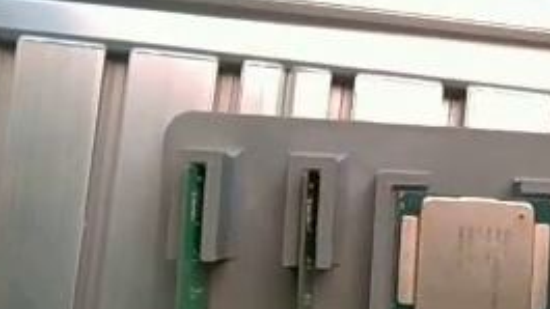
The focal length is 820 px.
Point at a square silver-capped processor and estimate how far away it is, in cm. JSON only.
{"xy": [478, 239], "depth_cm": 26.6}
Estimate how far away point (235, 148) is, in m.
0.281
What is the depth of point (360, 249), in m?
0.278
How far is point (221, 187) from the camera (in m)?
0.259
